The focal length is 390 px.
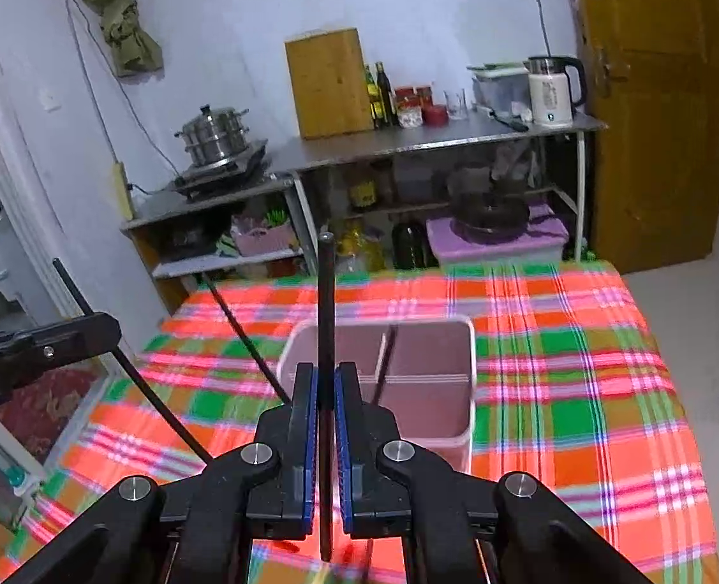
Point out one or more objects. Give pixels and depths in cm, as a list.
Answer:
- pink divided utensil bin (444,359): 32.7 cm

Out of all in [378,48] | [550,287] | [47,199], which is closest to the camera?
[550,287]

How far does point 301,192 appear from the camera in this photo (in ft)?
4.284

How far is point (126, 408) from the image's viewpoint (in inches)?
18.65

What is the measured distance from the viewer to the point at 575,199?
134.7 cm

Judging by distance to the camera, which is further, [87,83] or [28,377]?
[87,83]

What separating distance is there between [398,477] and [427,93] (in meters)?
1.644

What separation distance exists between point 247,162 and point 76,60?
2.775 feet

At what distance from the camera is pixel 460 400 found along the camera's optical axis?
0.286m

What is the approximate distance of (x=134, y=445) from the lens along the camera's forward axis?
414 mm

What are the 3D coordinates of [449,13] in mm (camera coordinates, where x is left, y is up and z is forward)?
(-398, 1124, 1276)

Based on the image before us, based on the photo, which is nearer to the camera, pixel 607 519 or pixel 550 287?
pixel 607 519

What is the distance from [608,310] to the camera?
17.65 inches

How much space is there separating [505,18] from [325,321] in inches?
68.31

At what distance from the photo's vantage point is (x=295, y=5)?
1.295 metres

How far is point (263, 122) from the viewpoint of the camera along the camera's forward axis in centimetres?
159.3

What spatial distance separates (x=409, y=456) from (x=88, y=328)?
0.147 metres

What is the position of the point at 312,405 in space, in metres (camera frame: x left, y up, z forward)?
(0.012, -0.029, 0.099)
